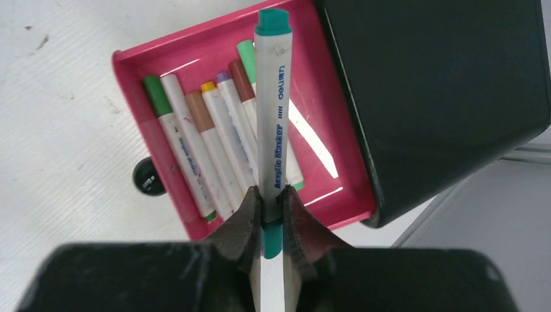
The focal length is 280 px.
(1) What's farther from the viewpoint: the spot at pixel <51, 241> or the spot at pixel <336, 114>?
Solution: Probably the spot at pixel <51, 241>.
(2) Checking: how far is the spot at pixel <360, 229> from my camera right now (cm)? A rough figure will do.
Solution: It's about 42 centimeters away.
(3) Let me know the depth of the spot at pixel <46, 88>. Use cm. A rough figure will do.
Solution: Somewhere near 28 centimeters.
